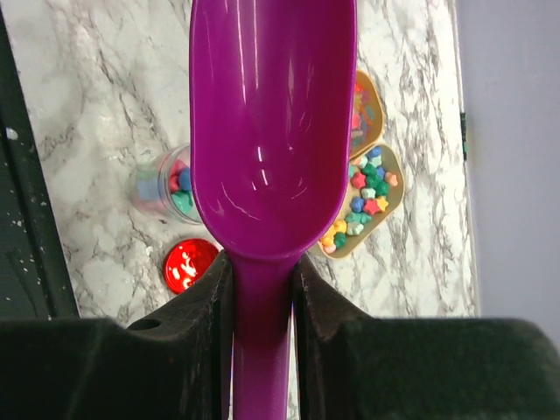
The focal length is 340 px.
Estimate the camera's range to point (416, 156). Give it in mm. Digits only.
602
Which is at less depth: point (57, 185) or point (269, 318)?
point (269, 318)
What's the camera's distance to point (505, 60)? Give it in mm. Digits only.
629
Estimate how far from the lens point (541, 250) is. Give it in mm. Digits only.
652
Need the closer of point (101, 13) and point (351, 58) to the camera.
point (351, 58)
